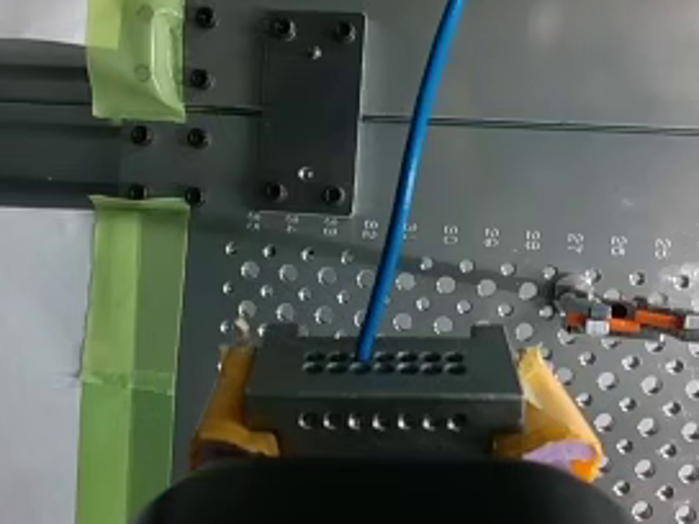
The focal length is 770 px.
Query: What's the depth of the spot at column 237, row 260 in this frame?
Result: About 39.5 centimeters
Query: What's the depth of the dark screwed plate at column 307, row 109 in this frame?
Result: About 38.5 centimeters
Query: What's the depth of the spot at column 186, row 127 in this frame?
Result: About 39.9 centimeters
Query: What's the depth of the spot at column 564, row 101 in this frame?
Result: About 37.0 centimeters
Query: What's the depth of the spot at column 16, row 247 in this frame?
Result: About 41.5 centimeters
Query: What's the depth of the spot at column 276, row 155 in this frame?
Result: About 38.8 centimeters
